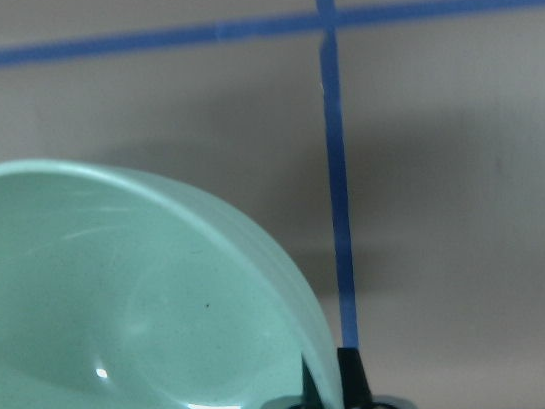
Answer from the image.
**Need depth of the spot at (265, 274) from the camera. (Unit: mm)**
The spot at (265, 274) is at a depth of 144 mm.

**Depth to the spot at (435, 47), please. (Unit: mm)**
From the viewpoint of this photo, the spot at (435, 47) is 239 mm away.

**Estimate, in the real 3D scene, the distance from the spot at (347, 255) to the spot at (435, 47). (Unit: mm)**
The spot at (347, 255) and the spot at (435, 47) are 122 mm apart.

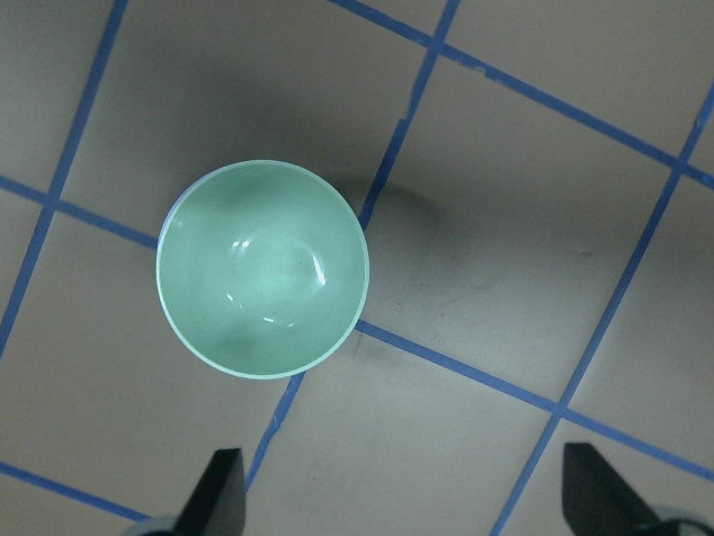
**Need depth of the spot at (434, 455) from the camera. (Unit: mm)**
The spot at (434, 455) is at a depth of 478 mm.

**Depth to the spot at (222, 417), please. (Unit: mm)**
From the viewpoint of this photo, the spot at (222, 417) is 458 mm away.

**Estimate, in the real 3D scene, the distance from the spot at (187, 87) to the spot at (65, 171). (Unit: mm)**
The spot at (187, 87) and the spot at (65, 171) are 120 mm apart.

